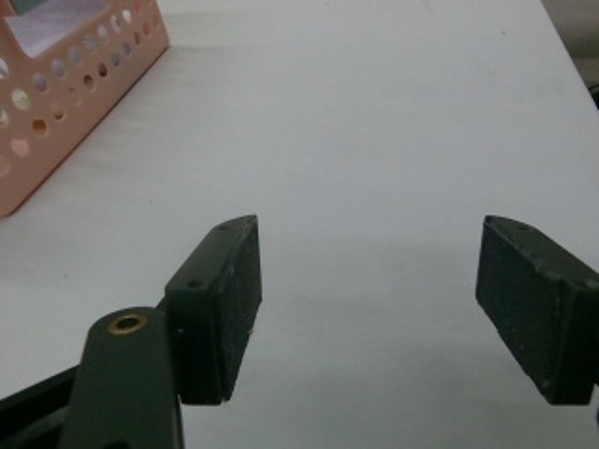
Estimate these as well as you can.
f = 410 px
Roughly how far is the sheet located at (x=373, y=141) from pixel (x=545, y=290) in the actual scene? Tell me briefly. That's roughly 140 millimeters.
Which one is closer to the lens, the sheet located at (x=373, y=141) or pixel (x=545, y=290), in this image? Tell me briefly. Going with pixel (x=545, y=290).
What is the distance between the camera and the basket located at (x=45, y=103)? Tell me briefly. Around 217 millimeters.
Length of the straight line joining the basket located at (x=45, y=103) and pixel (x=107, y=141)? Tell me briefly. About 34 millimeters.
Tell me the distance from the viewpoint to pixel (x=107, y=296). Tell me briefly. The camera is 161 millimeters from pixel (x=107, y=296).
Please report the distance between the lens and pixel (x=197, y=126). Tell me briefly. The depth is 237 millimeters.
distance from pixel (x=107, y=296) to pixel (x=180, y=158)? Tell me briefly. Somewhere around 84 millimeters.
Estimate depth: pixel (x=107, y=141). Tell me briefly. Roughly 242 millimeters from the viewpoint.
